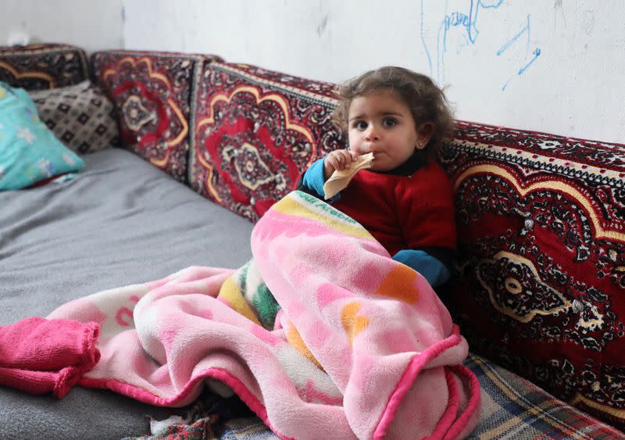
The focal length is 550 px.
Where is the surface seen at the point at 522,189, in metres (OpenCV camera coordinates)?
(0.36, -0.05, 0.96)

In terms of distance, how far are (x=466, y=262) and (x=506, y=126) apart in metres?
0.32

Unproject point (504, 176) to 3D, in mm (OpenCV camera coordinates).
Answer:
(343, -78, 990)

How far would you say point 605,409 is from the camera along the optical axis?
89cm

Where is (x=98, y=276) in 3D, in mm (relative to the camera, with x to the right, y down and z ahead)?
(-517, 136, 1333)

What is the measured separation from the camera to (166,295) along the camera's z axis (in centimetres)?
109

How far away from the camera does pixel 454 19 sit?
4.03ft

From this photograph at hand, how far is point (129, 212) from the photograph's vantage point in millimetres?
1708

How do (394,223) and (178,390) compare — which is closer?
(178,390)

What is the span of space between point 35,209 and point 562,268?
149 centimetres

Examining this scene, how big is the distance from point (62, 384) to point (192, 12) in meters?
1.66

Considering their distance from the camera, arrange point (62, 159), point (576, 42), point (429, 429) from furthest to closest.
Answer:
1. point (62, 159)
2. point (576, 42)
3. point (429, 429)

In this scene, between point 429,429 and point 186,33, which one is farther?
point 186,33

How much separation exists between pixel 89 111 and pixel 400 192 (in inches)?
63.3

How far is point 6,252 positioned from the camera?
143 centimetres

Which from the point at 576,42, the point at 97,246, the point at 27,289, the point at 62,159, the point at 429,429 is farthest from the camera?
the point at 62,159

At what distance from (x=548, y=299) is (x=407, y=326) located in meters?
0.27

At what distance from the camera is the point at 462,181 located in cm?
107

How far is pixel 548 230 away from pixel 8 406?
2.92 ft

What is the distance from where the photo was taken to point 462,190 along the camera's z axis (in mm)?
1070

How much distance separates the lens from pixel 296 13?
1675mm

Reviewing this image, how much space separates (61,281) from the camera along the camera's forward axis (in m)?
1.30

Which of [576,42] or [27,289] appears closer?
[576,42]
